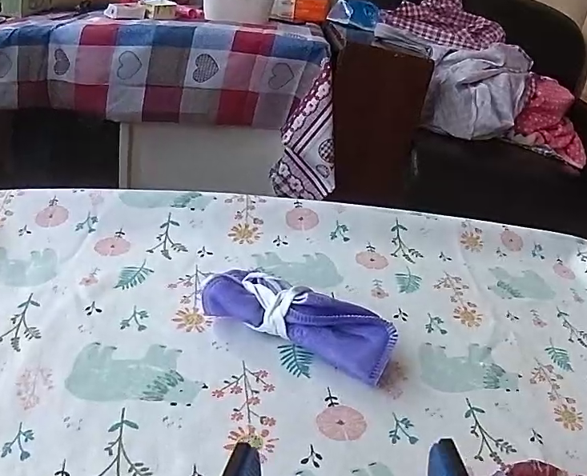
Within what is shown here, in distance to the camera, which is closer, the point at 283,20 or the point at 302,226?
the point at 302,226

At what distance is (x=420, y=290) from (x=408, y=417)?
112 mm

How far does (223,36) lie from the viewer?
0.892 metres

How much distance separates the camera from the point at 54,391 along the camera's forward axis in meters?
0.203

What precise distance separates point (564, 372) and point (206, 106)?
2.782 feet

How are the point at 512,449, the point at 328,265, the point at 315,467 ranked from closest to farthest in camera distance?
the point at 315,467 → the point at 512,449 → the point at 328,265

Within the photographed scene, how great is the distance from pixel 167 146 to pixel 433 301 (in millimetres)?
848

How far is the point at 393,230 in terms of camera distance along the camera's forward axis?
370 millimetres

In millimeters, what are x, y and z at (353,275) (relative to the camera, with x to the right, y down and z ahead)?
(39, 24, 320)

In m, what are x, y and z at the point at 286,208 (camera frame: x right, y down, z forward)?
(-0.005, -0.022, 0.360)

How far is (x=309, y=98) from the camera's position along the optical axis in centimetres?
95.0

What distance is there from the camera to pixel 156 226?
332 mm

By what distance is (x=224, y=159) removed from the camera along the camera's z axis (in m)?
1.052

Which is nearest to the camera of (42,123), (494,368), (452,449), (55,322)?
(452,449)

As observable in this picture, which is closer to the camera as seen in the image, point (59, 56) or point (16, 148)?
point (59, 56)

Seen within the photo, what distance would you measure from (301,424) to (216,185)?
91.9cm

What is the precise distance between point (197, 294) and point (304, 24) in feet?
3.611

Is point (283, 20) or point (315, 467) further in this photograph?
point (283, 20)

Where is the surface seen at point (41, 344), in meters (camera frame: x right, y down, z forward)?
(-0.131, 0.048, 0.226)

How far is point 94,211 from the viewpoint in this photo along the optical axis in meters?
0.328

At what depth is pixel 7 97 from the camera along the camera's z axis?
0.903 metres

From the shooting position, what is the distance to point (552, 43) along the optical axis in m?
1.367

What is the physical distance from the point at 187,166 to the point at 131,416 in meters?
0.910
